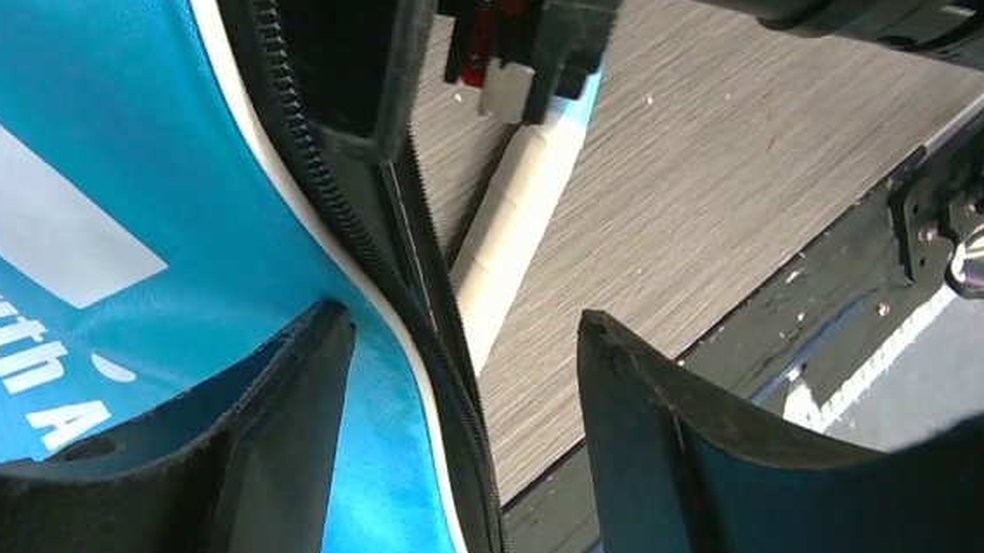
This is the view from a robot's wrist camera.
Suppose you stand behind the camera facing the same way. Which shoulder, right or left, is the blue fabric at <56, 19> farther from?
Options: left | right
right
If someone accidentally deleted half the image and the part of the blue fabric at <56, 19> survived, which half went, left or right?
Options: left | right
right
